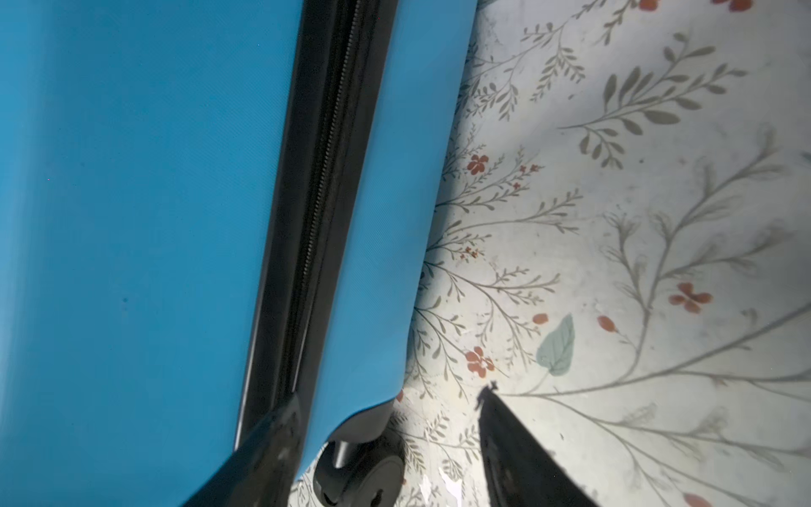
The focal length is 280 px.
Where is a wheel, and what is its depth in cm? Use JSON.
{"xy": [361, 484], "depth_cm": 18.9}
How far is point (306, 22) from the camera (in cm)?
10.2
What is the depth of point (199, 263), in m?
0.099
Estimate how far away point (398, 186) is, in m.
0.150
